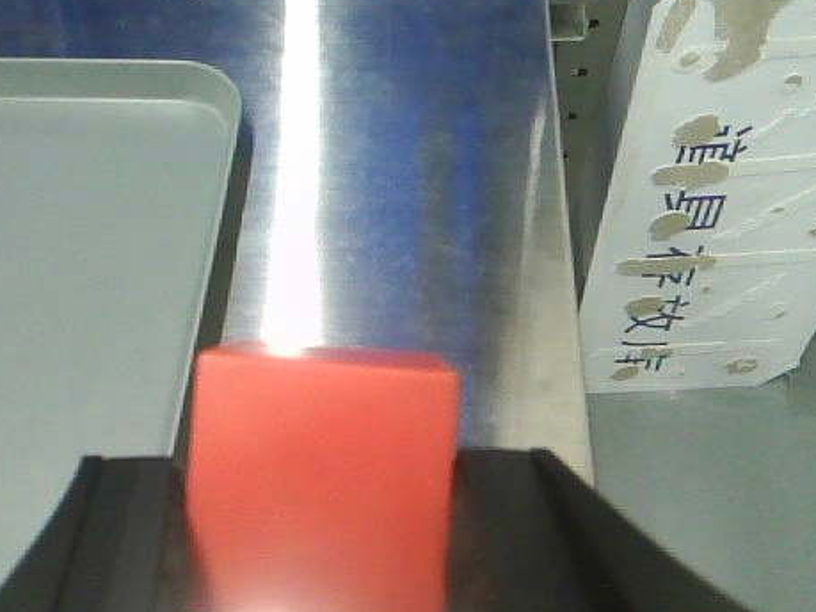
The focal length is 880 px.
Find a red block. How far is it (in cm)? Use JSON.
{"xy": [320, 459], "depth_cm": 10.2}
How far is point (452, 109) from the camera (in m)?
0.398
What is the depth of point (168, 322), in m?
0.333
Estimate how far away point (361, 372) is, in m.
0.101
